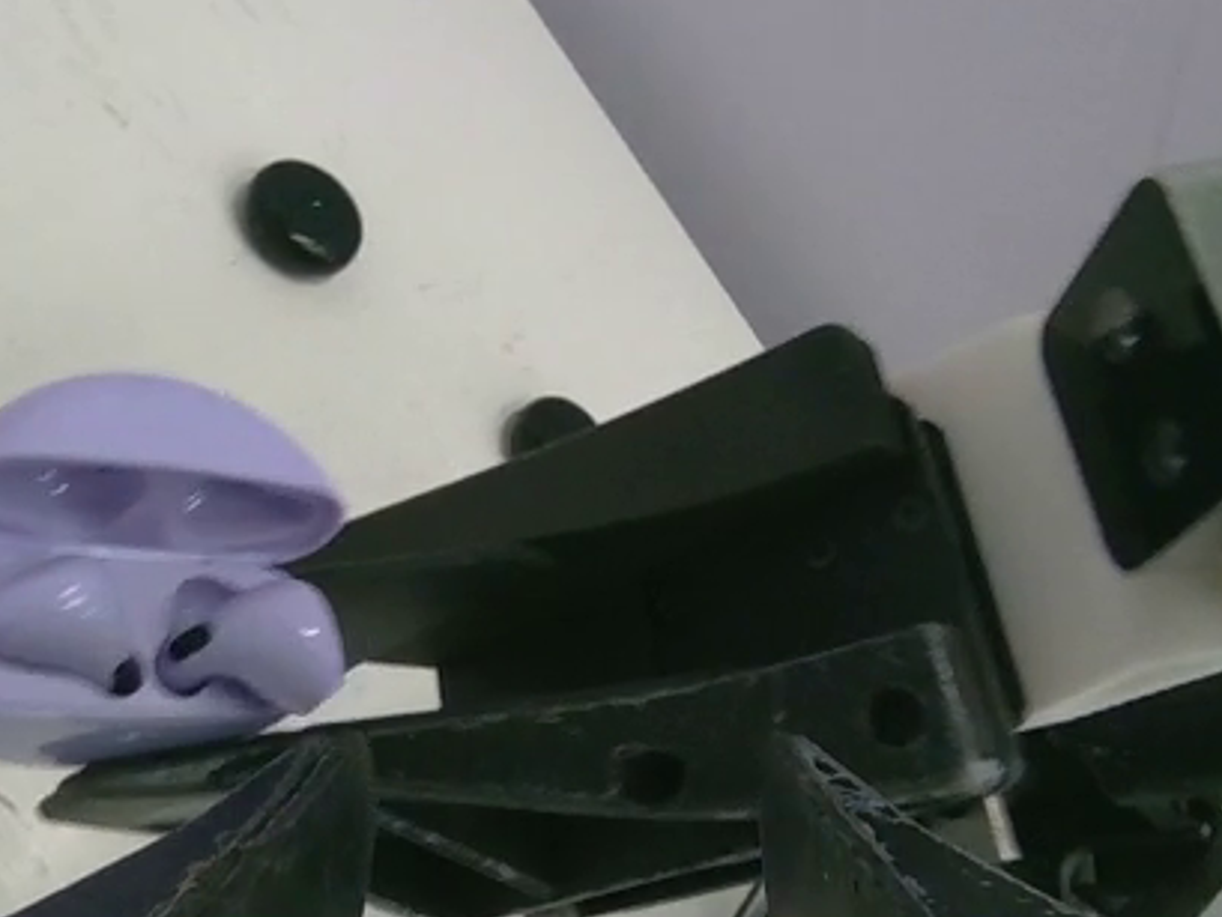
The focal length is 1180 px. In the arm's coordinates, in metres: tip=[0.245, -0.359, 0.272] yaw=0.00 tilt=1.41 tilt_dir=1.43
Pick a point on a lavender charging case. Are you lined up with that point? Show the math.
Lavender charging case: pixel (150, 482)
Spot straight below the gripper: (504, 781)
Gap right in the picture ≈ -0.055 m
Gap up in the picture ≈ 0.020 m
Picture right, in the arm's axes = (cos(yaw), sin(yaw)) = (cos(0.00), sin(0.00)) = (1.000, 0.000)
Picture up, in the arm's axes = (-sin(yaw), cos(yaw)) = (0.000, 1.000)
Move = gap right × picture right + gap up × picture up = -0.055 × (1.000, 0.000) + 0.020 × (0.000, 1.000) = (-0.055, 0.020) m
New position = tip + move = (0.245, -0.359) + (-0.055, 0.020) = (0.190, -0.339) m
Length of the move = √((-0.055)² + 0.020²) = 0.059 m
Lined up (within 0.02 m)? 0.059 ≥ 0.02, so no
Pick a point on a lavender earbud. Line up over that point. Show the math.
Lavender earbud: pixel (52, 619)
Spot straight below the gripper: (504, 781)
Gap right in the picture ≈ -0.061 m
Gap up in the picture ≈ 0.004 m
Picture right, in the arm's axes = (cos(yaw), sin(yaw)) = (cos(0.00), sin(0.00)) = (1.000, 0.000)
Picture up, in the arm's axes = (-sin(yaw), cos(yaw)) = (0.000, 1.000)
Move = gap right × picture right + gap up × picture up = -0.061 × (1.000, 0.000) + 0.004 × (0.000, 1.000) = (-0.061, 0.004) m
New position = tip + move = (0.245, -0.359) + (-0.061, 0.004) = (0.184, -0.355) m
Length of the move = √((-0.061)² + 0.004²) = 0.061 m
Lined up to begin with (within 0.02 m)? 0.061 ≥ 0.02, so no
